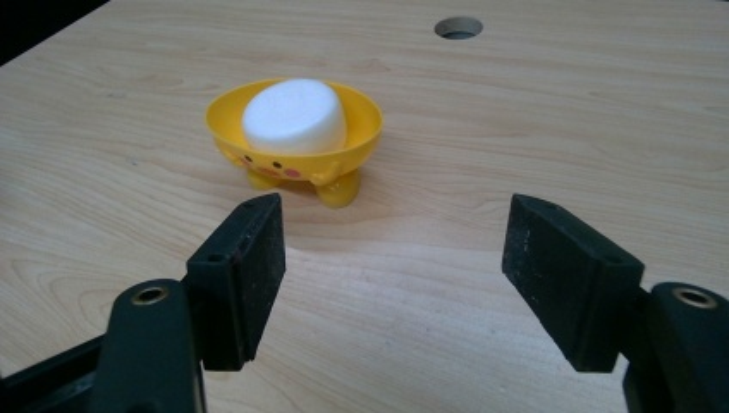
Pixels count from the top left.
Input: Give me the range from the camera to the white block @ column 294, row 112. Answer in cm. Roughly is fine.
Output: 23 centimetres
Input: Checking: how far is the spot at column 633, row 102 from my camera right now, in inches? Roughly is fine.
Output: 11 inches
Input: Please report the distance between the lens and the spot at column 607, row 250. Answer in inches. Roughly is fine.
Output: 3 inches
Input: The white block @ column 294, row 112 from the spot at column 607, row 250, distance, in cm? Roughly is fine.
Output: 19 centimetres
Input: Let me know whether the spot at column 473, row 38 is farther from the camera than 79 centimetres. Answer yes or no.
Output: no
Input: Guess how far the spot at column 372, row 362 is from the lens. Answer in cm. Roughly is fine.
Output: 19 centimetres
